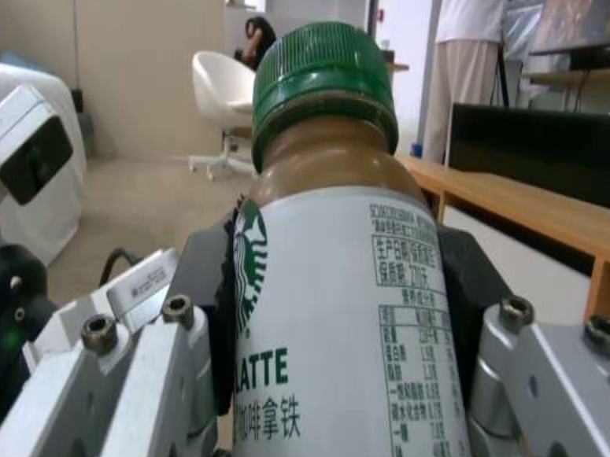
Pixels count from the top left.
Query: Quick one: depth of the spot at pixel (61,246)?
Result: 1.52 m.
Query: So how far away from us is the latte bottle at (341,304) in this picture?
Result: 0.08 m.
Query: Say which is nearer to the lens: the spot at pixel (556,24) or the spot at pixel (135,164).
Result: The spot at pixel (556,24).
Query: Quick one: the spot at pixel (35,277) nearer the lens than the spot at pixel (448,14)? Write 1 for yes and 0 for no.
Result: 1
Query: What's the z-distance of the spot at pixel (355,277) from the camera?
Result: 0.08 m.
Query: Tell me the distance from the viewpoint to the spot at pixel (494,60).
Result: 1.93 m.
